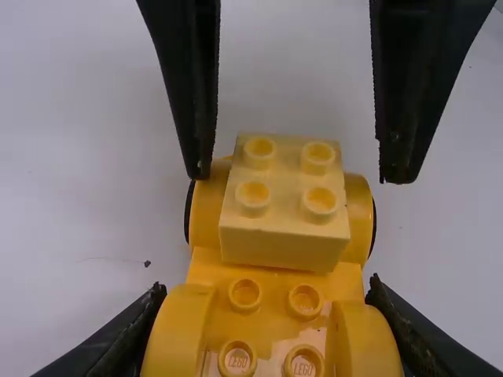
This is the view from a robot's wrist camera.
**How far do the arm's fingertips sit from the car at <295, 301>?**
1.4 cm.

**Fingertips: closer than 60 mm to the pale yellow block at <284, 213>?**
Yes.

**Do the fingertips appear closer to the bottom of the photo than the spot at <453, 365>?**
No.

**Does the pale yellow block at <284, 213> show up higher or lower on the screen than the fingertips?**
Higher.

